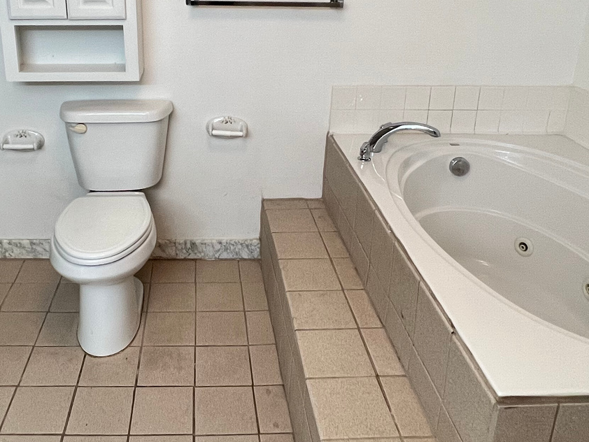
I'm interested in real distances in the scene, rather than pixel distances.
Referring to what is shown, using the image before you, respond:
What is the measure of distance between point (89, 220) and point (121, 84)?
55cm

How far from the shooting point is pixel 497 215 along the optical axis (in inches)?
88.3

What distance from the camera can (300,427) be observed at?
1609 millimetres

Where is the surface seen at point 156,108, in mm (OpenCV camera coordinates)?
(-520, -426, 1958)

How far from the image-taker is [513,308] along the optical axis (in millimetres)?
1362

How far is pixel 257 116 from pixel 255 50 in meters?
0.27

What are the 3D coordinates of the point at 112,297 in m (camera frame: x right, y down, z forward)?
(-0.62, 0.24, 1.84)

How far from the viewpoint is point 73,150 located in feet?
6.38

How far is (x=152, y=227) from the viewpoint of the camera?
1848 mm

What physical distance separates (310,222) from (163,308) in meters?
0.65

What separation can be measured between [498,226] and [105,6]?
1.64 metres

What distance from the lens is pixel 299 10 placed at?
1.99m

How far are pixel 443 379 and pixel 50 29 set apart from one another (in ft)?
5.45

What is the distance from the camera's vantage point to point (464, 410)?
1259mm

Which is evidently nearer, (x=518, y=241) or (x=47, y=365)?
(x=47, y=365)

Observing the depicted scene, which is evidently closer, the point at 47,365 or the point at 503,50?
the point at 47,365

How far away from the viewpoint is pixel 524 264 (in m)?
2.18

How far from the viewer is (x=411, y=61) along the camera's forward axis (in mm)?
2172

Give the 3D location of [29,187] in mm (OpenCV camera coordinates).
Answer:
(-1108, -144, 2167)

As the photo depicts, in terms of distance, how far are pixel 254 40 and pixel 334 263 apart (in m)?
0.86

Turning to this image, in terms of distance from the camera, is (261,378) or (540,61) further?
(540,61)
